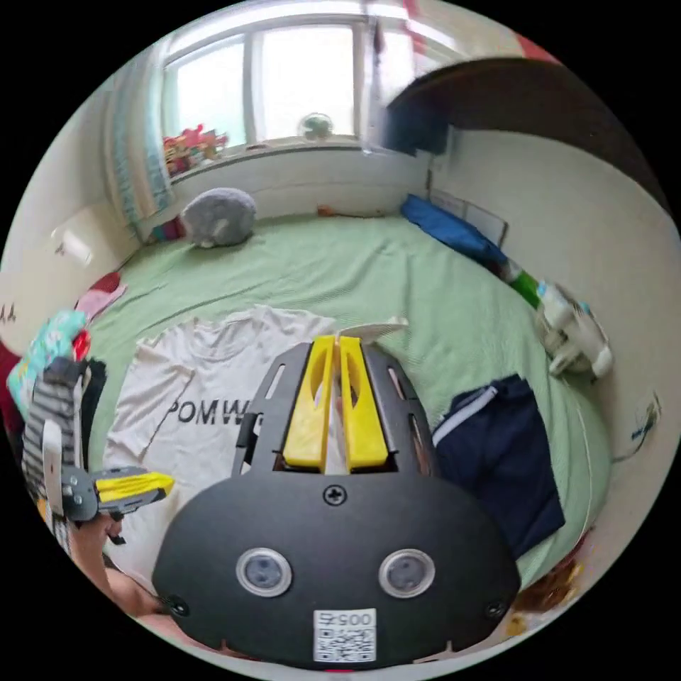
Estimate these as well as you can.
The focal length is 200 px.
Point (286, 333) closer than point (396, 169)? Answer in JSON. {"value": true}
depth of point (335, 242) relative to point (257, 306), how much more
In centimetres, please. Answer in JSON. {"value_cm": 34.5}
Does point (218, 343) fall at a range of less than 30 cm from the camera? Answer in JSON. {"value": false}
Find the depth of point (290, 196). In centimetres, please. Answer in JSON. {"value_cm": 108.9}
